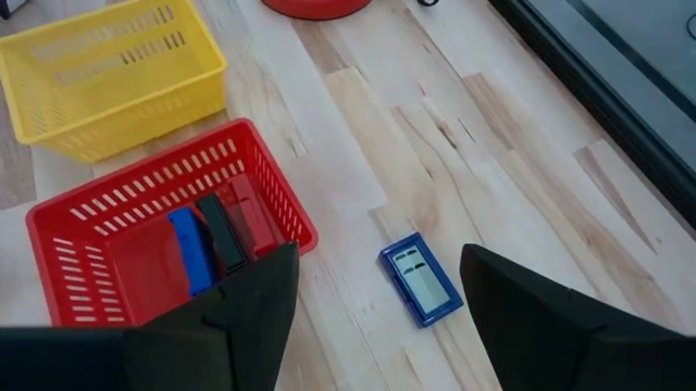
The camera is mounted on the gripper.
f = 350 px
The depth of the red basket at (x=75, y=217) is 23.8cm.
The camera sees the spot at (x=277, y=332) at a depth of 8.5cm.
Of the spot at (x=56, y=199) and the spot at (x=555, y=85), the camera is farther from the spot at (x=555, y=85).
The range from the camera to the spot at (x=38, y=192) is 28.6cm.
